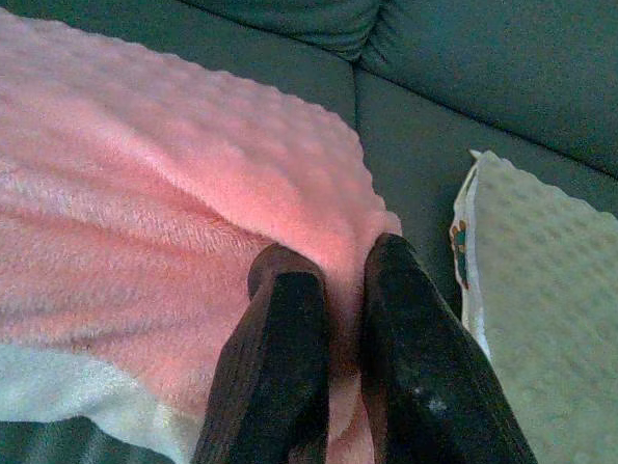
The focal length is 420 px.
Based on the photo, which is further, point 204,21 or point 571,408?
point 204,21

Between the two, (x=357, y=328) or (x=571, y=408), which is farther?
(x=571, y=408)

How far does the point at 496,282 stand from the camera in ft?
0.92

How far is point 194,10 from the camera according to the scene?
396mm

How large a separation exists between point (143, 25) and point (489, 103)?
1.253 feet

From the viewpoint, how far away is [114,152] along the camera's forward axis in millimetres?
114

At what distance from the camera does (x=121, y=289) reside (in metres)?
0.10

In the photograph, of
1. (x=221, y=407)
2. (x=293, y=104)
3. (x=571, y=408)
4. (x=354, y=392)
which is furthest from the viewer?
(x=571, y=408)

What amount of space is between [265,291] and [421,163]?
35.6 centimetres

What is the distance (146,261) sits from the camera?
0.342 feet

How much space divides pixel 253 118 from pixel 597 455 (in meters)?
0.24

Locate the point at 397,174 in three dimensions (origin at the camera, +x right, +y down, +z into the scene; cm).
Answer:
(8.0, -5.2, 37.9)

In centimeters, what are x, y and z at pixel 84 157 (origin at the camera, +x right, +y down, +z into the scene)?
(-6.1, -2.0, 11.2)

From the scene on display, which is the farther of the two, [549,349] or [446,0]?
[446,0]

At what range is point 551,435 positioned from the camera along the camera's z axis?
22.0cm

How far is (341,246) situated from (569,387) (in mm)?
222

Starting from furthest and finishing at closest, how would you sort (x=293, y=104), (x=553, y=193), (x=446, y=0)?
(x=446, y=0), (x=553, y=193), (x=293, y=104)

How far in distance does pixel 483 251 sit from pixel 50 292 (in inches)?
10.84

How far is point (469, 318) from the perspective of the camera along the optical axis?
0.926 ft

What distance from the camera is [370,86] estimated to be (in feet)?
1.48

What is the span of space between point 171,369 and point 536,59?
510 millimetres

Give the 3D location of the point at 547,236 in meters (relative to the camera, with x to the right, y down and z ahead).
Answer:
(0.175, 0.003, 0.306)

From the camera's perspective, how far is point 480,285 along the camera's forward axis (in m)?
0.28
